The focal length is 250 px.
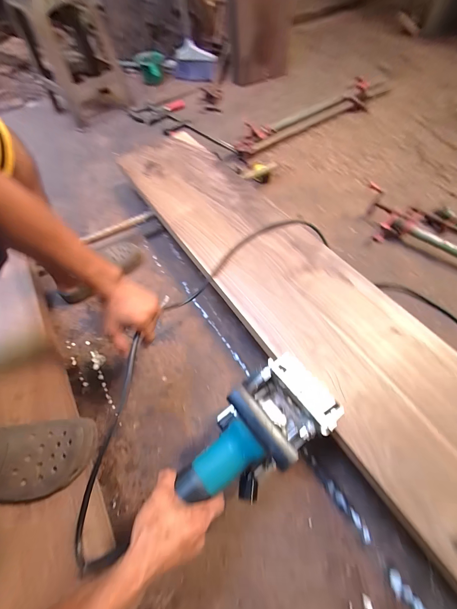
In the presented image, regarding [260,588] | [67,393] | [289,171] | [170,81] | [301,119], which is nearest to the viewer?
[260,588]

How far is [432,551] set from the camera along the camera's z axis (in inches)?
14.03

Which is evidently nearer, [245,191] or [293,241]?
[293,241]

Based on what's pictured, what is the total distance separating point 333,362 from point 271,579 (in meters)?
0.388

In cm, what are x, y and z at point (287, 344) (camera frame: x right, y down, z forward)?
(12.1, 8.3, 52.4)

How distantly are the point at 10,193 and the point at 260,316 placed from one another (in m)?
0.454

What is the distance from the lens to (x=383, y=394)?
468 mm

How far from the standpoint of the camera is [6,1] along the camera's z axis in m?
1.156

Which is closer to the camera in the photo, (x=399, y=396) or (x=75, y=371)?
(x=399, y=396)

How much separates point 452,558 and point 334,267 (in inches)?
20.45

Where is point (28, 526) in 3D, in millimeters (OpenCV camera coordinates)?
(-318, 354, 389)

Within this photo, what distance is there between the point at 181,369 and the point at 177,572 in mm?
366

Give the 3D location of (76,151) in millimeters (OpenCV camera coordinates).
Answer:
(-770, -769, 1292)

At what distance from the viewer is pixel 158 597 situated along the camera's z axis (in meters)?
0.411

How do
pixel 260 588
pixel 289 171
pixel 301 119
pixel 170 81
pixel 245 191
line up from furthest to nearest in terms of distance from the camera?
1. pixel 170 81
2. pixel 301 119
3. pixel 289 171
4. pixel 245 191
5. pixel 260 588

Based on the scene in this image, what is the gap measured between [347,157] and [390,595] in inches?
50.63

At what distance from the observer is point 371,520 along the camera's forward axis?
0.461 m

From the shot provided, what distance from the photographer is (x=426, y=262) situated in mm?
750

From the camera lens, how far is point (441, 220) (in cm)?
82.3

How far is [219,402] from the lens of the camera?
569 millimetres

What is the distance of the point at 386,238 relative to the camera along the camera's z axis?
0.806 m

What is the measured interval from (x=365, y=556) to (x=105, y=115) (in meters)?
1.917

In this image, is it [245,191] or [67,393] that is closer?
[67,393]
